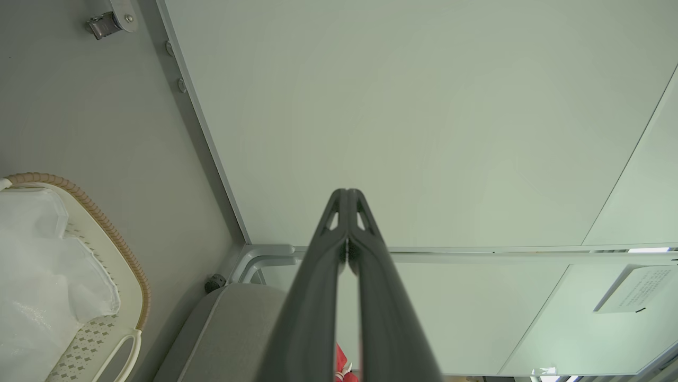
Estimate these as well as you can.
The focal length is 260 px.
Could you check which is nearer to the camera, the basket located at x=114, y=241 or point x=290, y=127?
Looks like the basket located at x=114, y=241.
which of point x=217, y=344 and point x=449, y=269 does the camera see from farther away
The more distant is point x=449, y=269.
Between point x=402, y=155 and point x=507, y=358, which is at greater depth?
Point x=507, y=358, it's more distant.
